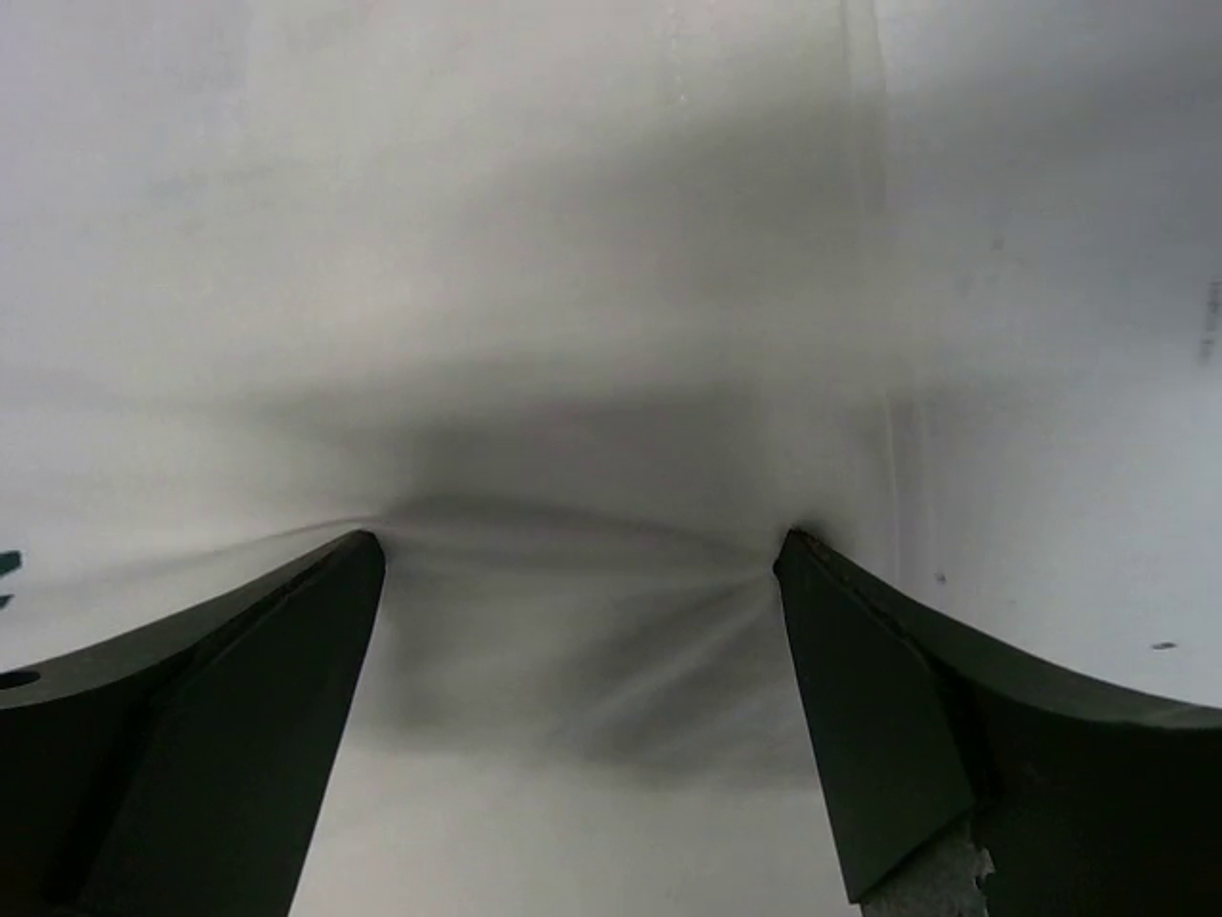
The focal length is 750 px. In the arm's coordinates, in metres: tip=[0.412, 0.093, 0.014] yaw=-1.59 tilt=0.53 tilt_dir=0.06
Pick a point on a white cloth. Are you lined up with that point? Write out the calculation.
White cloth: at (583, 295)
Where the gripper would land: (580, 548)
Error right in the image ≈ 0.001 m
Error up in the image ≈ 0.051 m
Image right, in the arm's axes = (cos(yaw), sin(yaw)) = (cos(-1.59), sin(-1.59)) = (-0.019, -1.000)
Image up, in the arm's axes = (-sin(yaw), cos(yaw)) = (1.000, -0.019)
Move = error right * image right + error up * image up = 0.001 * (-0.019, -1.000) + 0.051 * (1.000, -0.019) = (0.051, -0.002) m
Target = tip + move = (0.412, 0.093) + (0.051, -0.002) = (0.463, 0.091) m
Distance to move = sqrt(0.051^2 + (-0.002)^2) = 0.051 m
Lined up (within 0.02 m)? 0.051 >= 0.02, so no
